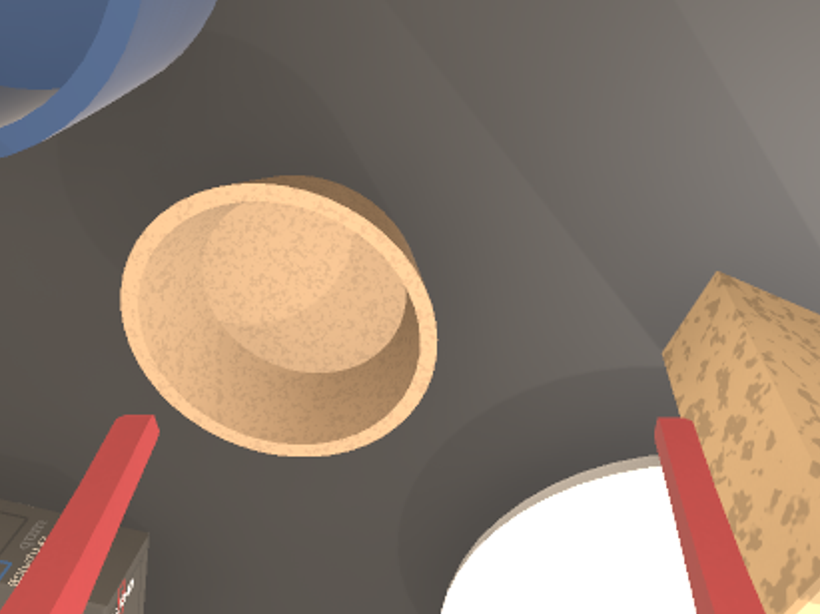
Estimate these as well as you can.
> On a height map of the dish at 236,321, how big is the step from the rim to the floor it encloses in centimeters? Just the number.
2.0
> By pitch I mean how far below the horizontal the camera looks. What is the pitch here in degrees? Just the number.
60
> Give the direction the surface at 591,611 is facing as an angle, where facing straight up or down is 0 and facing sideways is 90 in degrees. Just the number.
0
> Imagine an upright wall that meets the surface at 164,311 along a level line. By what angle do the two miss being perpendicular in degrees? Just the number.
74
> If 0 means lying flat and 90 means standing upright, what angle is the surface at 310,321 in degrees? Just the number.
0
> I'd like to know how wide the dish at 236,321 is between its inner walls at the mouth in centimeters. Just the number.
5.8
